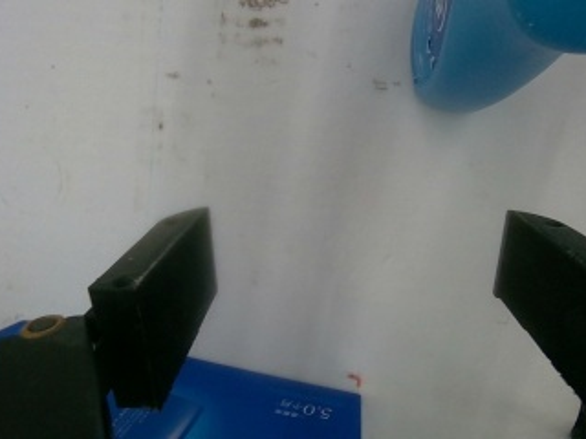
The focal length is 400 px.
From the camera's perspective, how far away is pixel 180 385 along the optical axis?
0.24m

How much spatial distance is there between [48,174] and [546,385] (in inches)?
13.75

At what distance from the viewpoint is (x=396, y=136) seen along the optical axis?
23.1 centimetres

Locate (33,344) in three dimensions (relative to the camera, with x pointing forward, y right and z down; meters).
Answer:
(0.064, -0.041, 0.020)

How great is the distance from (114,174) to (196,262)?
0.636 feet

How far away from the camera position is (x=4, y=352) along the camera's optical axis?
6.3 cm

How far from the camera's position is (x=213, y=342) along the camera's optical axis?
0.882ft

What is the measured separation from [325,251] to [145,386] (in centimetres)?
18.0

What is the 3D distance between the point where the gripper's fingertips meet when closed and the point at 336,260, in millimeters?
138

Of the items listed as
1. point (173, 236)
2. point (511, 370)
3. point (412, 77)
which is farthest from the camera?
point (511, 370)

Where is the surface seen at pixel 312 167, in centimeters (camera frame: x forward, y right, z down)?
(24.1, 1.2, -3.2)

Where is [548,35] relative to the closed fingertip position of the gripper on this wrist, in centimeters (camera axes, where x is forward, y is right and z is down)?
(-2.4, 4.2, -4.9)

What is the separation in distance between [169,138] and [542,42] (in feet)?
0.69

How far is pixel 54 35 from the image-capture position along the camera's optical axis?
9.94 inches

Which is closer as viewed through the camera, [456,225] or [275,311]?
[456,225]

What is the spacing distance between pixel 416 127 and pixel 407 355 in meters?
0.14

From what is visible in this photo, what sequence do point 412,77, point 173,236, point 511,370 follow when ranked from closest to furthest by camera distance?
point 173,236 → point 412,77 → point 511,370

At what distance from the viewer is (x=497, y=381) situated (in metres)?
0.24

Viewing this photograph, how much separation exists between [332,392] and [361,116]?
176 mm

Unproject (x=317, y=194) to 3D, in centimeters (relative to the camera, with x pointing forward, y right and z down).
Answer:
(24.3, 1.6, -1.5)

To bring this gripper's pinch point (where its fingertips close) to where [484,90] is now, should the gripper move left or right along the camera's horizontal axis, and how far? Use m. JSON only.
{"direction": "right", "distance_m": 0.060}

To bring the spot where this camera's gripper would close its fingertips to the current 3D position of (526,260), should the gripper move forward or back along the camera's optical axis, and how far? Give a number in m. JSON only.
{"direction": "back", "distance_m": 0.025}

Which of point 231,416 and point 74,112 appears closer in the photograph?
point 231,416

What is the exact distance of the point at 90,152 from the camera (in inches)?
10.28

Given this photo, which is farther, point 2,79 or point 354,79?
point 2,79

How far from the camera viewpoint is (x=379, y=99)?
0.752ft

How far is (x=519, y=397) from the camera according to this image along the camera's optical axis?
244mm
